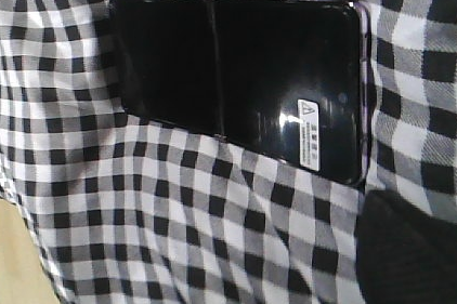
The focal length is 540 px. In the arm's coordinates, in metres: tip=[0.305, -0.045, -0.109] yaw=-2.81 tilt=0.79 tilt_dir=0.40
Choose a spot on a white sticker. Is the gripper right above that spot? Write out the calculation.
White sticker: pixel (309, 131)
Going straight down, the gripper lands at: (395, 102)
Error right in the image ~ -0.034 m
Error up in the image ~ -0.026 m
Image right, in the arm's axes = (cos(yaw), sin(yaw)) = (cos(-2.81), sin(-2.81)) = (-0.946, -0.326)
Image up, in the arm's axes = (-sin(yaw), cos(yaw)) = (0.326, -0.946)
Move = error right * image right + error up * image up = -0.034 * (-0.946, -0.326) + (-0.026) * (0.326, -0.946) = (0.024, 0.036) m
Target = tip + move = (0.305, -0.045) + (0.024, 0.036) = (0.329, -0.009) m
Length of the move = sqrt(0.024**2 + 0.036**2) = 0.043 m
Lined up (within 0.02 m)? 0.043 >= 0.02, so no
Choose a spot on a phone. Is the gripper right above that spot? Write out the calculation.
Phone: pixel (237, 89)
Going straight down, the gripper lands at: (395, 102)
Error right in the image ~ -0.078 m
Error up in the image ~ -0.022 m, ignoring height (the point only appears above the landing spot because of the viewpoint)
Image right, in the arm's axes = (cos(yaw), sin(yaw)) = (cos(-2.81), sin(-2.81)) = (-0.946, -0.326)
Image up, in the arm's axes = (-sin(yaw), cos(yaw)) = (0.326, -0.946)
Move = error right * image right + error up * image up = -0.078 * (-0.946, -0.326) + (-0.022) * (0.326, -0.946) = (0.067, 0.046) m
Target = tip + move = (0.305, -0.045) + (0.067, 0.046) = (0.372, 0.001) m
Length of the move = sqrt(0.067**2 + 0.046**2) = 0.081 m
Lined up (within 0.02 m)? 0.081 >= 0.02, so no
